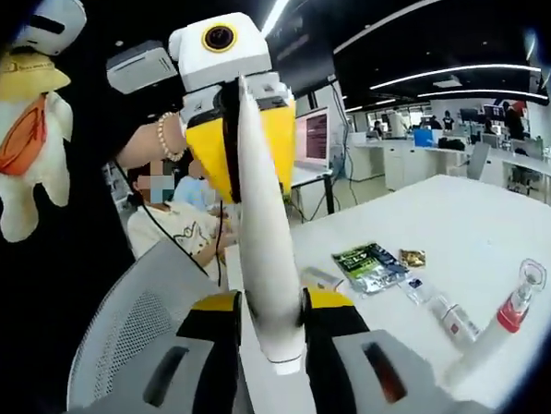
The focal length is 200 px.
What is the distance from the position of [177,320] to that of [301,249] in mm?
348

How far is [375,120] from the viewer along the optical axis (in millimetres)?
4748

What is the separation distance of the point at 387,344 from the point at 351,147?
3.787 meters

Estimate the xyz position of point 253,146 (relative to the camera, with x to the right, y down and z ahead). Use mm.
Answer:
(-9, -24, 76)

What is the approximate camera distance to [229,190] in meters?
0.085

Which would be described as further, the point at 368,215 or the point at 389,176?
the point at 389,176

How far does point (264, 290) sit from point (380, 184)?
368.3 centimetres

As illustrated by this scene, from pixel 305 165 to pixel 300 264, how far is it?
511 millimetres

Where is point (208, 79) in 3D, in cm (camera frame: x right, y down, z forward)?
(-5.6, -10.6, 13.0)

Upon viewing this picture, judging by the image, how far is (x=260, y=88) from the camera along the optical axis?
0.127 metres

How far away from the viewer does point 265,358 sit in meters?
0.217

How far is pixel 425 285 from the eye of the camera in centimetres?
25.5

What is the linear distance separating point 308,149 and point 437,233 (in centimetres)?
59.1

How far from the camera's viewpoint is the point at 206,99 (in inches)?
4.98

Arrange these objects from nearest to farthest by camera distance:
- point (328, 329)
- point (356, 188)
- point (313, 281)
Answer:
1. point (328, 329)
2. point (313, 281)
3. point (356, 188)

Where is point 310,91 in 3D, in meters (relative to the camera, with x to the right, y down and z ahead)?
(0.122, -0.398, 0.578)

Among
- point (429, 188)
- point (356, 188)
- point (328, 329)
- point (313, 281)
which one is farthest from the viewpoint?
point (356, 188)

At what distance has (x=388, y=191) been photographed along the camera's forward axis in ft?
8.976

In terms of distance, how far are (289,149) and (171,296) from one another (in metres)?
0.277

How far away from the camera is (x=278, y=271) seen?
0.081 metres

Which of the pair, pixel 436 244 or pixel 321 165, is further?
pixel 321 165

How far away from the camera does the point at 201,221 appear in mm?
884

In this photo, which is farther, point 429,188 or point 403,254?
point 429,188
